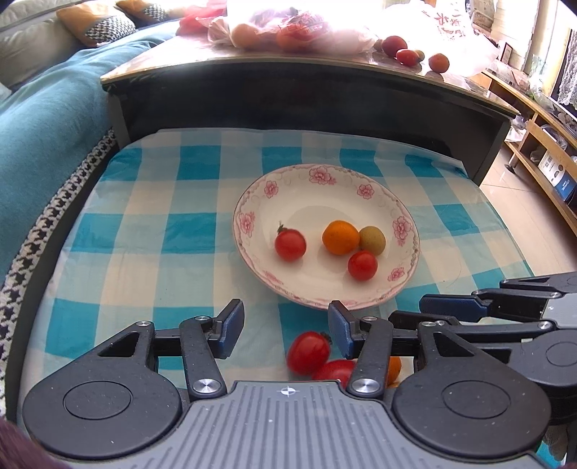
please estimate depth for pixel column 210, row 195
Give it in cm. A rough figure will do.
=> 30 centimetres
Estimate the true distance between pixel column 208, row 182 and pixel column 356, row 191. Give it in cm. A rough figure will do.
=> 18 centimetres
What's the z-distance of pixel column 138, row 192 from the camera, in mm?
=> 290 millimetres
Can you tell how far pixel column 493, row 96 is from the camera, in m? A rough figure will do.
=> 0.32 metres
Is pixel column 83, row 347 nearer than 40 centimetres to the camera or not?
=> yes
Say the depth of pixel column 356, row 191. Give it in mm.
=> 303 millimetres
